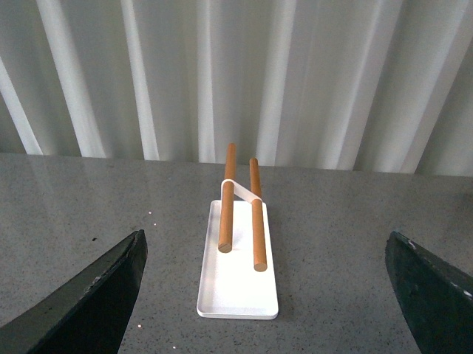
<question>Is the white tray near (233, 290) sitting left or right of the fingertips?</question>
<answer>Left, as far as I can tell.</answer>
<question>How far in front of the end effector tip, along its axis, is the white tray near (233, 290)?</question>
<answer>7.9 in or so.</answer>
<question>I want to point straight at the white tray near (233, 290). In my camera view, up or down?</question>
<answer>Down.</answer>
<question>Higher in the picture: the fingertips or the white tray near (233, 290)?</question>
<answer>The fingertips are higher in the picture.</answer>
